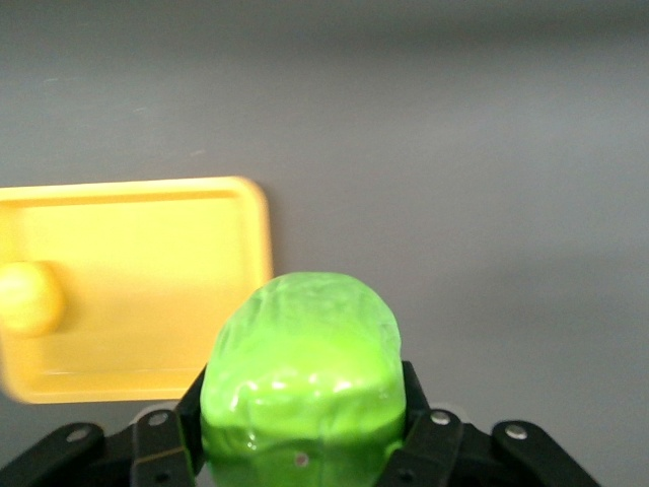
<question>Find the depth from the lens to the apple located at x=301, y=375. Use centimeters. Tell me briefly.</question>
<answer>10.1 centimeters from the camera.</answer>
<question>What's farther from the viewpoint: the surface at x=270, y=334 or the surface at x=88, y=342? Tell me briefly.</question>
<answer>Probably the surface at x=88, y=342.</answer>
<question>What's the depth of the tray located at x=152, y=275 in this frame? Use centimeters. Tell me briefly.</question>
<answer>I'd say 47.9 centimeters.</answer>
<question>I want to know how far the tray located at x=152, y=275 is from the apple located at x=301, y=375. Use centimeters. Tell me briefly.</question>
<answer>My estimate is 43.1 centimeters.</answer>
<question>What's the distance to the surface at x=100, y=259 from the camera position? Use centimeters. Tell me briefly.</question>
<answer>It's 47.6 centimeters away.</answer>
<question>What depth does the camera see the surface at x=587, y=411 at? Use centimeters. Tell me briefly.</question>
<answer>The surface at x=587, y=411 sits about 50.8 centimeters away.</answer>
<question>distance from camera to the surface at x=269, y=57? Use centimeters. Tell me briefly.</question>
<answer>Roughly 44.0 centimeters.</answer>
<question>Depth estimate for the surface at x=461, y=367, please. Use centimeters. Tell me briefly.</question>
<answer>It's about 49.9 centimeters away.</answer>
